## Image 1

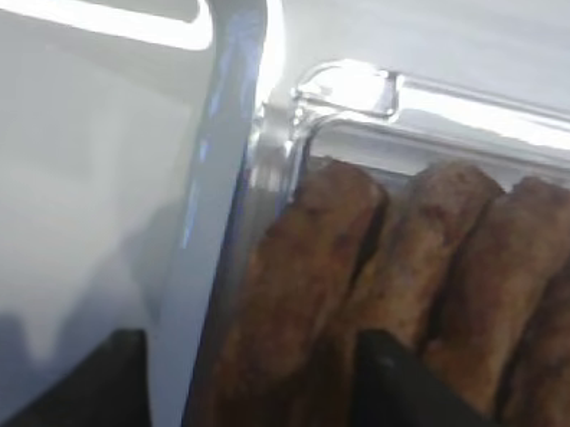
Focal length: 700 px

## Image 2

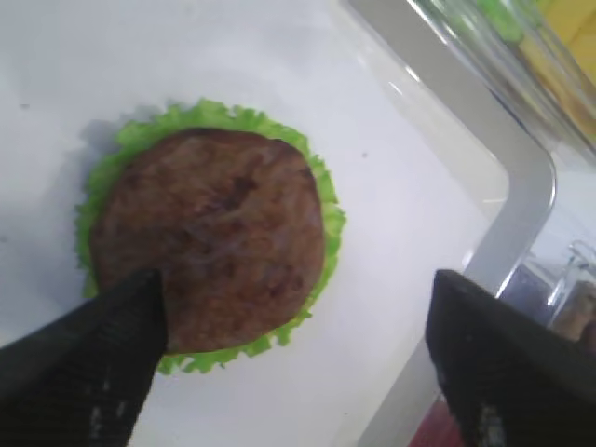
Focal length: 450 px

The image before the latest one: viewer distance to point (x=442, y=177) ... 14.6 centimetres
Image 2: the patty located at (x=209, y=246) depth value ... 16.2 centimetres
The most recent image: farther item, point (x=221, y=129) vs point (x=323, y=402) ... point (x=323, y=402)
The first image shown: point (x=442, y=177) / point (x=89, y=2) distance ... 9.6 centimetres
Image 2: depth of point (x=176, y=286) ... 15.9 centimetres
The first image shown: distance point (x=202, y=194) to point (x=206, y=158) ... 1.0 centimetres
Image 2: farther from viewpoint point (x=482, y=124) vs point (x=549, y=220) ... point (x=549, y=220)
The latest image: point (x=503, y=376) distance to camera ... 8.4 centimetres
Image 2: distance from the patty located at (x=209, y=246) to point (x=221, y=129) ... 4.6 centimetres
